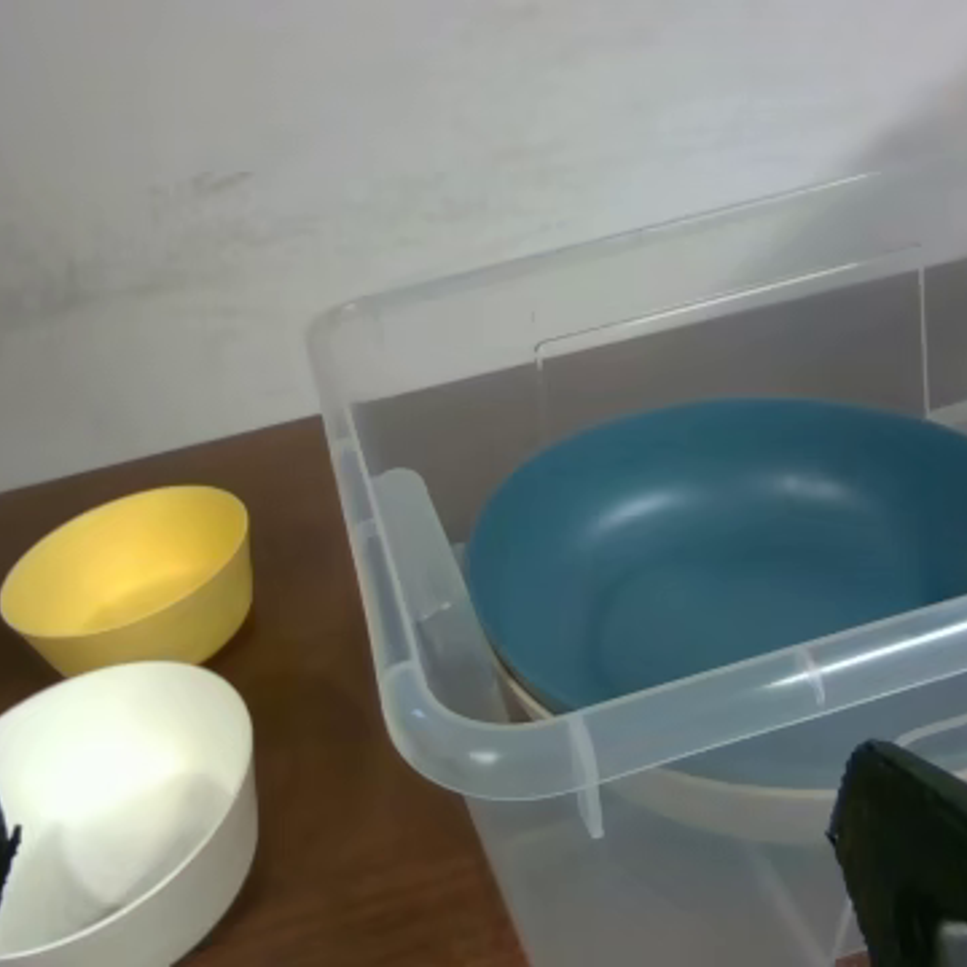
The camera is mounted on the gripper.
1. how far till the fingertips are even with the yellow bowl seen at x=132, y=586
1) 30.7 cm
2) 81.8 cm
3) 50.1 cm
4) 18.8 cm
1
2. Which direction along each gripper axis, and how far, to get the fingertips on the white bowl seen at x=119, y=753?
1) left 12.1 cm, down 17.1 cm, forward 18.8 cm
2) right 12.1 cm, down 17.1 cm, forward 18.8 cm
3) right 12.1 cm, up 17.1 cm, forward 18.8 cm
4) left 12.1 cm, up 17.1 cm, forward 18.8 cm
1
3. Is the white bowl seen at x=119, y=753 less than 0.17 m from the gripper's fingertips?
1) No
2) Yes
1
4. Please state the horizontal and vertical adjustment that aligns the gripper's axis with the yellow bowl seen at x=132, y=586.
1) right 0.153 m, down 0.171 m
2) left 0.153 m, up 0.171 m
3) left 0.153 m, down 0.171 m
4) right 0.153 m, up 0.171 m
3
